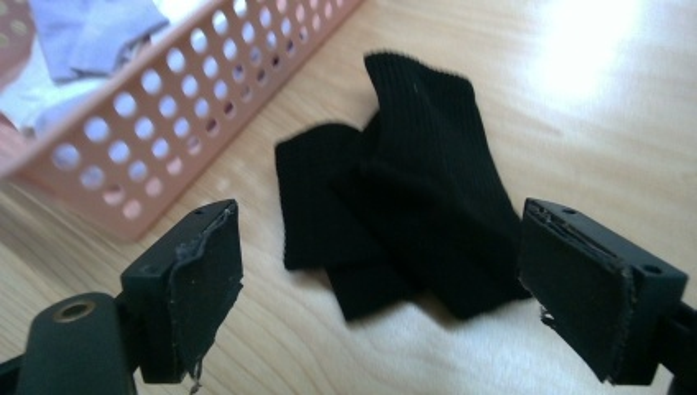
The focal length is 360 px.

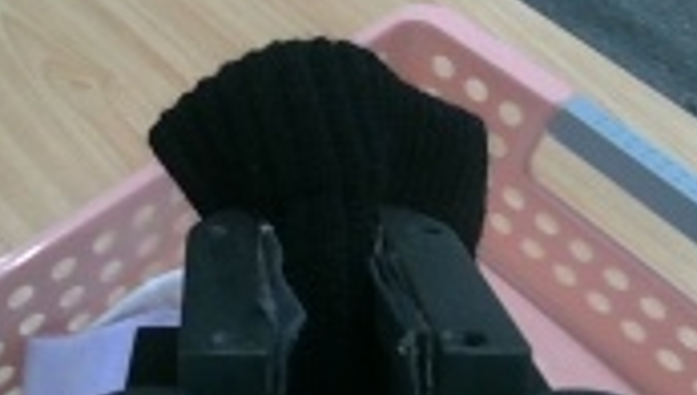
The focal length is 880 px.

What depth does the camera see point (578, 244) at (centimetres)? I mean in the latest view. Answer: About 31.9 cm.
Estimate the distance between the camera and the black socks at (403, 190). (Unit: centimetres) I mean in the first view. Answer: 14.7 cm from the camera.
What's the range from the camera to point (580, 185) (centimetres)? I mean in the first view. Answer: About 19.5 cm.
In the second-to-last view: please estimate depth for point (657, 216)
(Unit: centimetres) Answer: 18.4 cm, roughly.
